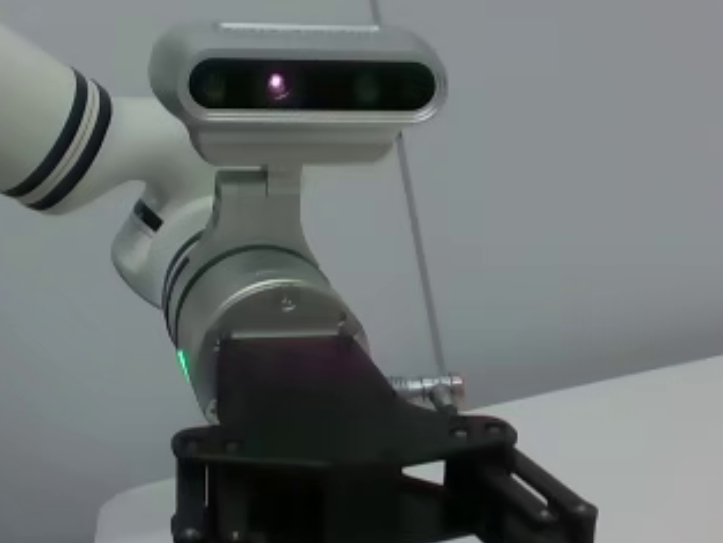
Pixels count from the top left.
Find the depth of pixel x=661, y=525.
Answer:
~64.1 centimeters
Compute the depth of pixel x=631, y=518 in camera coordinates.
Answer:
~65.2 centimeters
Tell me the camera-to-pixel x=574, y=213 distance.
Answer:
~89.2 centimeters
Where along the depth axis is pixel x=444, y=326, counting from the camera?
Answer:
~90.1 centimeters
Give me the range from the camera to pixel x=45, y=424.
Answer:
~84.6 centimeters
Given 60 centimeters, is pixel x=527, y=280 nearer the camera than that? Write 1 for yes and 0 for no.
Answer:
0
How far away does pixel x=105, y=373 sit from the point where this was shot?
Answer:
~84.7 centimeters
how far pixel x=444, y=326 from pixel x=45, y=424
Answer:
~25.9 centimeters
